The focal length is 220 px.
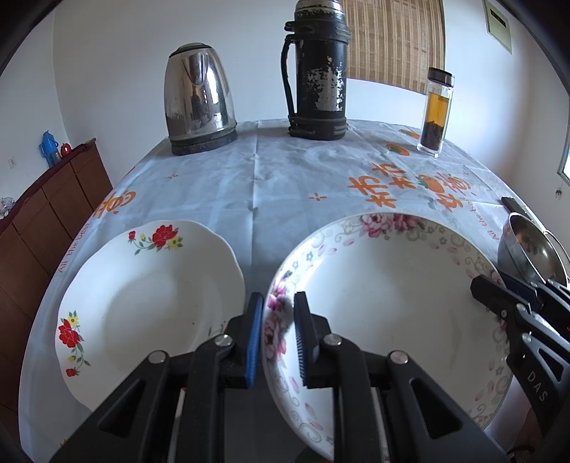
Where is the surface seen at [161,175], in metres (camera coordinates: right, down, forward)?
(-0.207, -0.120, 0.333)

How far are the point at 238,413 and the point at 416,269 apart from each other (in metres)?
0.164

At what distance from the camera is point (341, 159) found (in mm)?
334

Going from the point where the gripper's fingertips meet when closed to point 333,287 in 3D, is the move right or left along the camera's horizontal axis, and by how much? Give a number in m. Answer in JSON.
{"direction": "right", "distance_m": 0.039}

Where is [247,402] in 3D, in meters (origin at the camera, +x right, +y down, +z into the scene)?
(-0.019, 0.096, 0.106)

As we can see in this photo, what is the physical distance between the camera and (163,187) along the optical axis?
298 mm

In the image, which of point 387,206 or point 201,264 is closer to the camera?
point 201,264

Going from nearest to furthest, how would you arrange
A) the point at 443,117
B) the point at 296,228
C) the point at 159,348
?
the point at 159,348
the point at 296,228
the point at 443,117

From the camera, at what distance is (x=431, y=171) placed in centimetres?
32.0

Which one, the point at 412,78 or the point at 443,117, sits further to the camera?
the point at 412,78

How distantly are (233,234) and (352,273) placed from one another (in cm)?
12.0

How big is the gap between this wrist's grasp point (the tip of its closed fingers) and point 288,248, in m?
0.072

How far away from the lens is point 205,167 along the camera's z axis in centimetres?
33.5

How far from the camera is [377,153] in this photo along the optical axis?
14.27 inches

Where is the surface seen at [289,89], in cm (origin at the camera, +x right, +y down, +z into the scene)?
(2.3, -32.0, 37.1)

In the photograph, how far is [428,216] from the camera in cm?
22.4

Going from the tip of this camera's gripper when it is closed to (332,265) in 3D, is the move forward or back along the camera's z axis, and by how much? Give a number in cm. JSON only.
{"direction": "forward", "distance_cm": 2.1}

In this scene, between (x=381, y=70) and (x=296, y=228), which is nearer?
(x=296, y=228)

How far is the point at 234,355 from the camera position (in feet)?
0.236

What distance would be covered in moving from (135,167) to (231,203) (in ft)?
1.040

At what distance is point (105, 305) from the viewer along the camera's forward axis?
0.145 m

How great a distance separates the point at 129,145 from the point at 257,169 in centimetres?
196.4

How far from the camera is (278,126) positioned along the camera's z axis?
49.6 centimetres

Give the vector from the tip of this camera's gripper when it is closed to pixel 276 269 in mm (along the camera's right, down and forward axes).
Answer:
(-1, -13, 50)

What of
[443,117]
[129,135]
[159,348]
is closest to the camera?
[159,348]

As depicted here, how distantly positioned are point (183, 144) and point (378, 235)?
411mm

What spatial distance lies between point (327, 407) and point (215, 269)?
0.390ft
